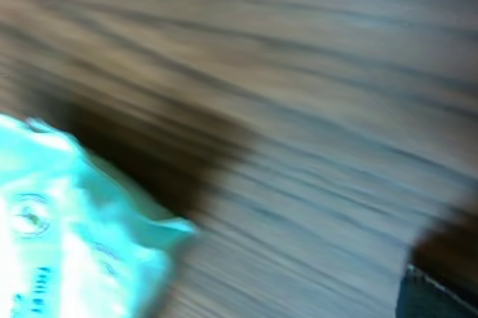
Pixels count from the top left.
The three-part move needed to put the fingertips on the teal snack packet is 4.3 cm to the left, 0.2 cm up and 2.5 cm forward.
